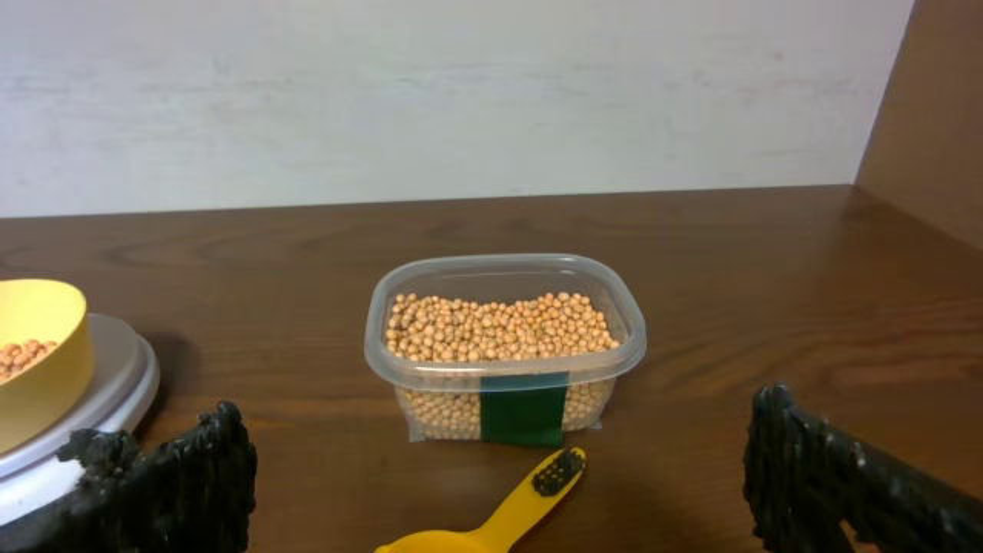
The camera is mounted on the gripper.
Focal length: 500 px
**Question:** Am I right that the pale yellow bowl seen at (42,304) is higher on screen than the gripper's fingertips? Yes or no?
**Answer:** Yes

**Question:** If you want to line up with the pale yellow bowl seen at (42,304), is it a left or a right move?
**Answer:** Left

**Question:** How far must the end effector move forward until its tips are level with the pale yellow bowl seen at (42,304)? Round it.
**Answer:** 0.20 m

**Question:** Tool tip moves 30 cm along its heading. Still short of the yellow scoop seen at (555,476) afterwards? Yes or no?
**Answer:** No

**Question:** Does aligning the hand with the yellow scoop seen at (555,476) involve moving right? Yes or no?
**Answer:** Yes

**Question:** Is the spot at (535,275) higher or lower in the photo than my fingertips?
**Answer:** Higher

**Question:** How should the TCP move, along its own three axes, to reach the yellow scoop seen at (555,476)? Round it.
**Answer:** Right: 0.04 m, down: 0.14 m, forward: 0.13 m

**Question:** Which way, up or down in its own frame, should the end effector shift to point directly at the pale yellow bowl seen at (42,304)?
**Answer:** Down

